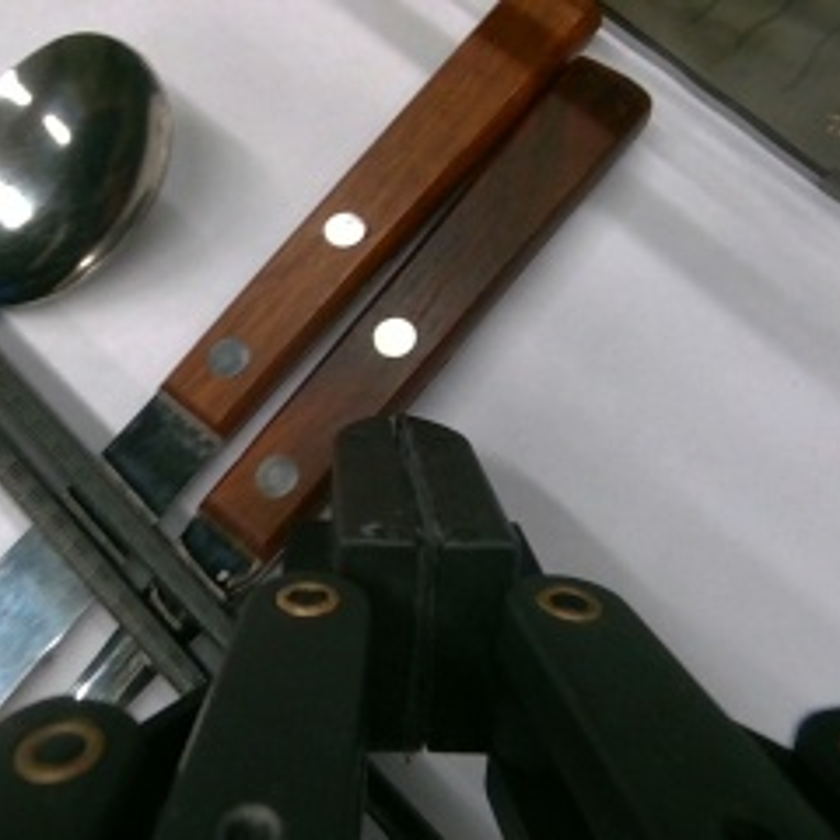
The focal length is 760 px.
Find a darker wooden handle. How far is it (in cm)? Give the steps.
Location: (551, 159)
Opposite edges: (393, 279), (460, 335)
Span in the image = sqrt((460 - 393)**2 + (335 - 279)**2) = 87 px
Physical span ~ 1.3 cm
Distance = focal length * physical span / span in the image = 760 * 1.3 / 87 = 11.4 cm
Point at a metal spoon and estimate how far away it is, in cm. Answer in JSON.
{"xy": [47, 169], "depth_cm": 11.1}
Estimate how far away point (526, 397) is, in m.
0.118
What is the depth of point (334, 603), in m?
0.069
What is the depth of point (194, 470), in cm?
11.0
